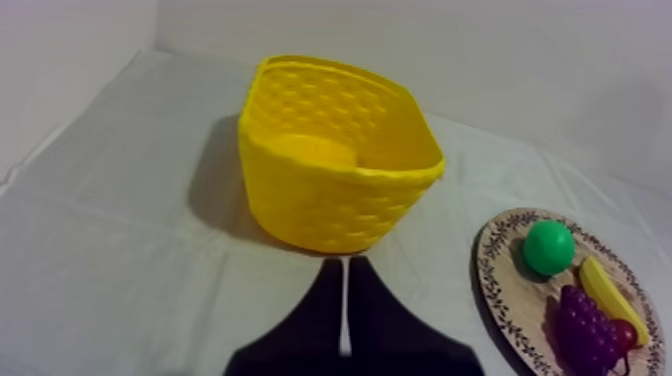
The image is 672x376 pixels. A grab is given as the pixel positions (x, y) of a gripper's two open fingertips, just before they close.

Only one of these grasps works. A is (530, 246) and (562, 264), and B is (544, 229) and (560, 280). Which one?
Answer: B

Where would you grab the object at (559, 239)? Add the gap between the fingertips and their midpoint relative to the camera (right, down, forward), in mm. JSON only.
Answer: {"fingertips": [[523, 230], [569, 273]], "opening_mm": 81, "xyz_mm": [254, 73, 413]}

